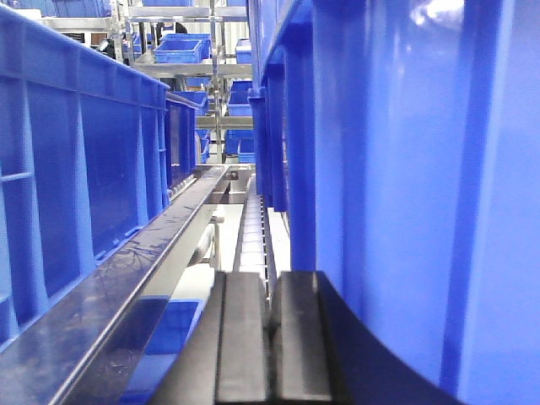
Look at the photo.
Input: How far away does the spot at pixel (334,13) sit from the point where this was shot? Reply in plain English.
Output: 14.1cm, roughly.
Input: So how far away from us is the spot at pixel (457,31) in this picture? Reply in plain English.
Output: The spot at pixel (457,31) sits about 11.2cm away.
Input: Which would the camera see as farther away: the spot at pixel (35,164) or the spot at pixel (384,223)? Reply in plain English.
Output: The more distant is the spot at pixel (35,164).
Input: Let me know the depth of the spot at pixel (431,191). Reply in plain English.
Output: Estimated at 12.7cm.
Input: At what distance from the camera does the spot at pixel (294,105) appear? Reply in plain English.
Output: It's roughly 23.9cm from the lens.
